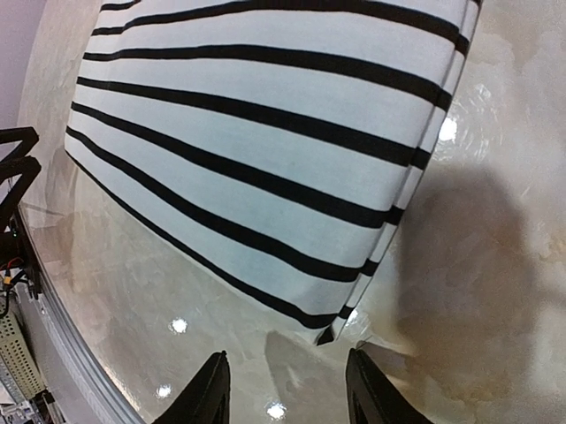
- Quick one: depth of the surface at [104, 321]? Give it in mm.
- 207 mm.
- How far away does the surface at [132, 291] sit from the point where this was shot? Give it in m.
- 0.17 m.
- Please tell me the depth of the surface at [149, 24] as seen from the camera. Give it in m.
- 0.12 m.
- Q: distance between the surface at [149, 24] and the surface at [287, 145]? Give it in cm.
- 11 cm.
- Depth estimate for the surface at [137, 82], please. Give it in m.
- 0.13 m.
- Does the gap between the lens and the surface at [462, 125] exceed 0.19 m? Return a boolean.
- False
